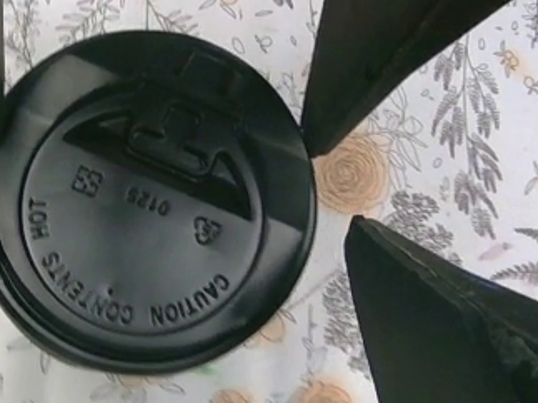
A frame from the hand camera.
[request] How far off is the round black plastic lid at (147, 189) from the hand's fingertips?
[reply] about 0.014 metres
